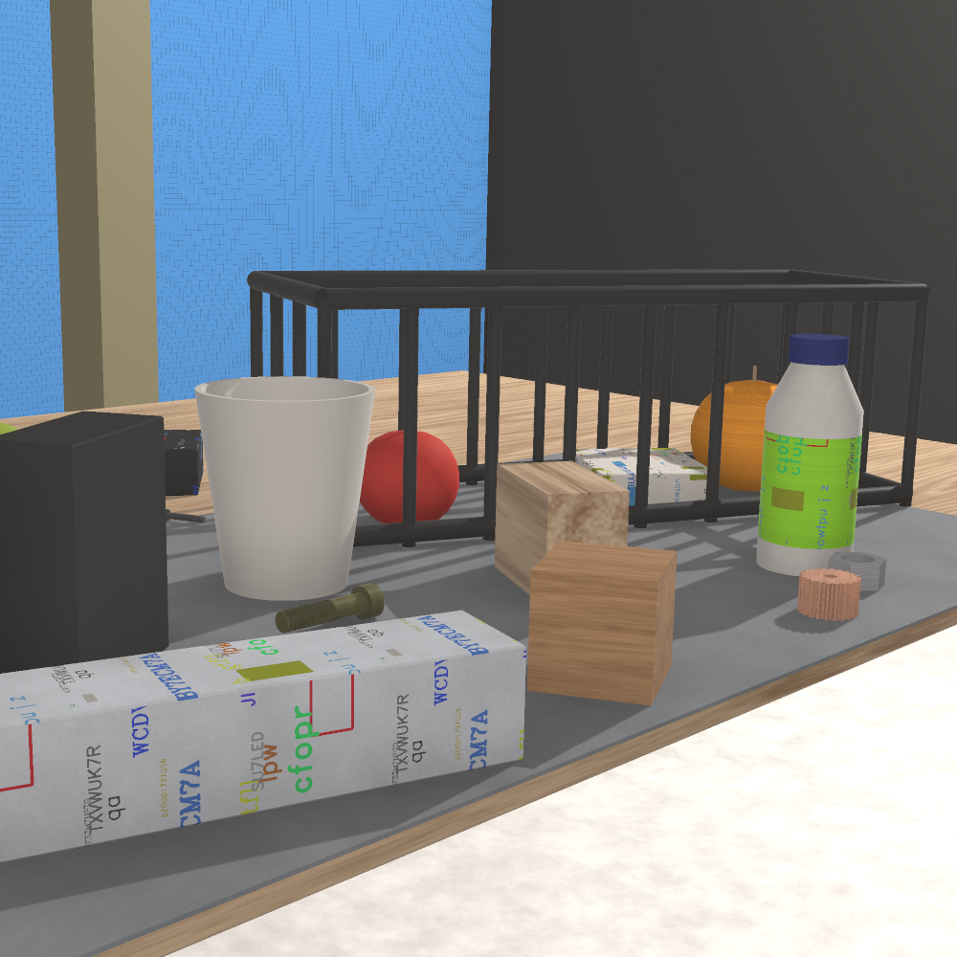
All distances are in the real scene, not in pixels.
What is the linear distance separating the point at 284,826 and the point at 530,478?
29.5 centimetres

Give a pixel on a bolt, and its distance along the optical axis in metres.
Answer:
(184, 517), 0.828 metres

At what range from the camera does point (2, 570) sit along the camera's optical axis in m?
0.537

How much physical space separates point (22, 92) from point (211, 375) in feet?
2.664

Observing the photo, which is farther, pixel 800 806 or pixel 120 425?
pixel 800 806

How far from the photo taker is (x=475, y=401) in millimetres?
940

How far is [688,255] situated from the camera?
12.339 ft

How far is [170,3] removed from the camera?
3.318m

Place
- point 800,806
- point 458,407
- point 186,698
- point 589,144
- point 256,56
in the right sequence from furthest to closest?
point 589,144 → point 256,56 → point 800,806 → point 458,407 → point 186,698

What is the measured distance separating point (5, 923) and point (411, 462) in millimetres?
423

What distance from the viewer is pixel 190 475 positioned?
35.68 inches

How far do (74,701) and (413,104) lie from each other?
366.7cm

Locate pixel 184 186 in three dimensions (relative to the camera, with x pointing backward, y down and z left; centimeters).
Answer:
(-342.1, -69.3, 69.8)

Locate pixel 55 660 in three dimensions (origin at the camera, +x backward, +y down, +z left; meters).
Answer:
(-0.539, 0.068, 0.158)

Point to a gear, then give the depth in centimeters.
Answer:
[829,594], 66.7 centimeters

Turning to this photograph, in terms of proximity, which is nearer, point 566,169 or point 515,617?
point 515,617

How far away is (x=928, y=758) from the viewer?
2.487 meters

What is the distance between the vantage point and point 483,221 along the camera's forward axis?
4.207 m

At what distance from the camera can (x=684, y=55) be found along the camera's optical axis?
12.099ft
